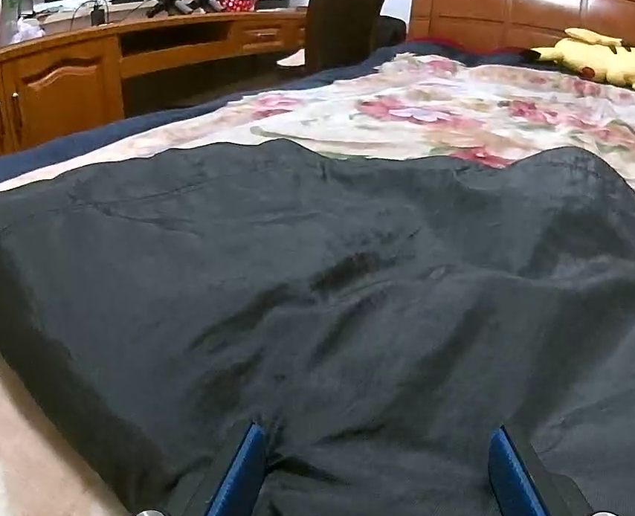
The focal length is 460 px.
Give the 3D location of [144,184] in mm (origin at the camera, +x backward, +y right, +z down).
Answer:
(-262, -102, -45)

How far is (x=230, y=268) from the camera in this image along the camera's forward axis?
18.1cm

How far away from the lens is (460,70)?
134.2 centimetres

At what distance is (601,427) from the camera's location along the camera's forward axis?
0.11 metres

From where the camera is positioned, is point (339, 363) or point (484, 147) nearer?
point (339, 363)

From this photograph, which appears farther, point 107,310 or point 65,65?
point 65,65

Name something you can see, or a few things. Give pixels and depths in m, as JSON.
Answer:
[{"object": "yellow plush toy", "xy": [601, 60], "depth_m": 1.269}]

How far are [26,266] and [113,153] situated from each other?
363 millimetres

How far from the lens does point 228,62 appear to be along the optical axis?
1.65 metres

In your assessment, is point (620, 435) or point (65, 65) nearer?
point (620, 435)

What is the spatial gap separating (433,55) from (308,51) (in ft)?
1.64

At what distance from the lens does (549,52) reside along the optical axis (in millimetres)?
1352

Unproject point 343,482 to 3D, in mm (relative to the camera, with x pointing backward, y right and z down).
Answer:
(-104, 5, 54)

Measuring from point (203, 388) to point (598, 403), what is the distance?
12.1 centimetres

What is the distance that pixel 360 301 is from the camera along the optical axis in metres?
0.16

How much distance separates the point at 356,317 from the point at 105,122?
1.31 metres

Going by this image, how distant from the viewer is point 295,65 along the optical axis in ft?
5.25

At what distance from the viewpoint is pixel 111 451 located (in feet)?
0.38
